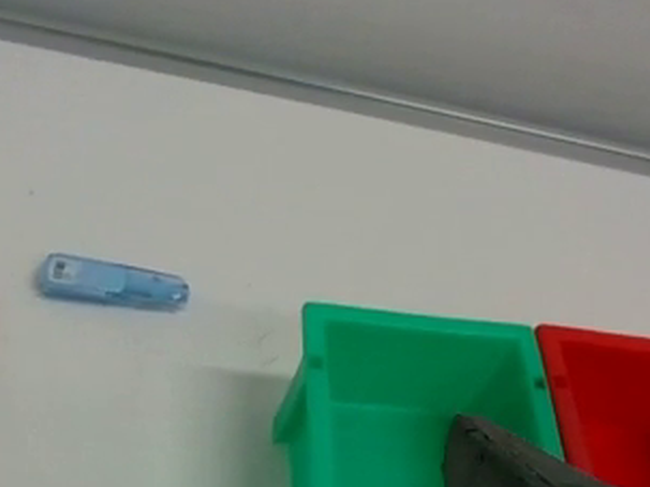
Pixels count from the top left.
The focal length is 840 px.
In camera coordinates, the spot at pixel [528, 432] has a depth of 40.4 cm.
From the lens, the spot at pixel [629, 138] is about 73.1 cm away.
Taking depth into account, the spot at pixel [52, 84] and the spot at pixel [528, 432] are 39.1 cm apart.
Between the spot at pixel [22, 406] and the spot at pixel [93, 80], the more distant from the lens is the spot at pixel [93, 80].
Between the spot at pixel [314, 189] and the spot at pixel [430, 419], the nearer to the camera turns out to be the spot at pixel [430, 419].
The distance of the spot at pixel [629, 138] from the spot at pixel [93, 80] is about 43.4 cm.
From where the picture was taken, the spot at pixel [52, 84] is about 57.9 cm away.
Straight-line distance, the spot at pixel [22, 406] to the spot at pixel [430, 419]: 22.1 cm.
